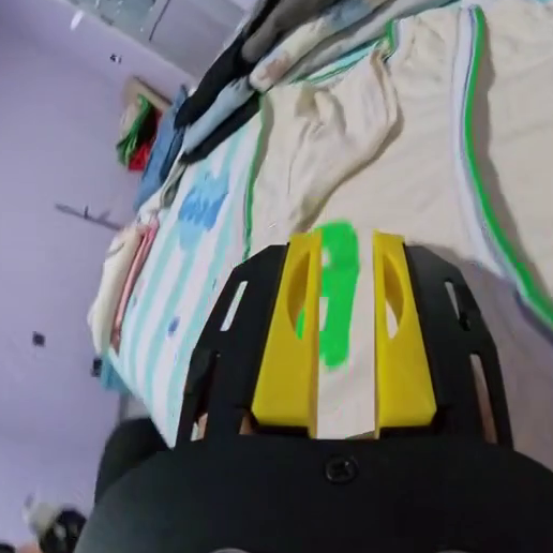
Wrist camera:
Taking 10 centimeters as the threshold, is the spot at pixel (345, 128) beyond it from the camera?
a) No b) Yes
b)
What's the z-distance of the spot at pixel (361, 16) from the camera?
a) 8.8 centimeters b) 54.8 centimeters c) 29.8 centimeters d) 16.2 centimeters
c)
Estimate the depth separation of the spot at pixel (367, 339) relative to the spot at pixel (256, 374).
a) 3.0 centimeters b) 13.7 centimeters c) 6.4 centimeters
b)
